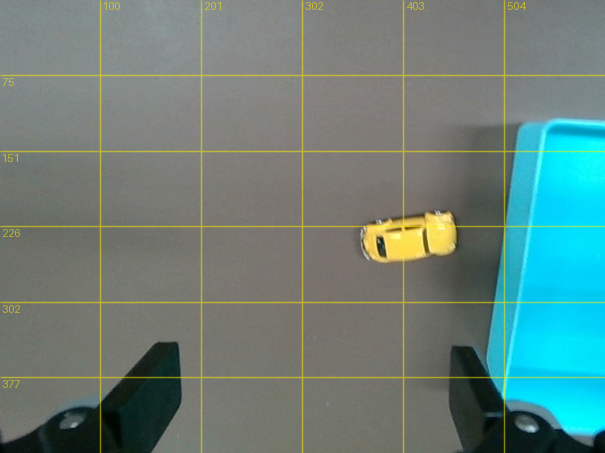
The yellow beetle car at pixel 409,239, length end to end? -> 10.9 cm.
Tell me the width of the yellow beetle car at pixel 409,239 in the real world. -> Looks like 4.8 cm.
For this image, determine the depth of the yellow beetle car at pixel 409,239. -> It's 50.9 cm away.
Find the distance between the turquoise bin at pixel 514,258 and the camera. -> The turquoise bin at pixel 514,258 sits about 46.6 cm away.
